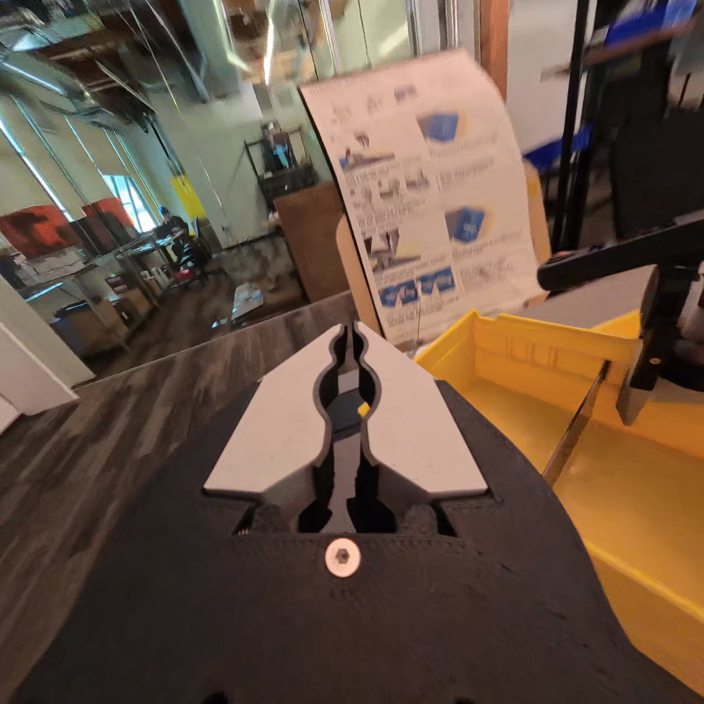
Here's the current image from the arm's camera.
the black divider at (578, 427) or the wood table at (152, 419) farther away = the wood table
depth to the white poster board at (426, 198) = 0.45 meters
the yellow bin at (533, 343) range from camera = 0.35 meters
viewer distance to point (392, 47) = 3.51 meters
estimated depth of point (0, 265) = 2.40 meters
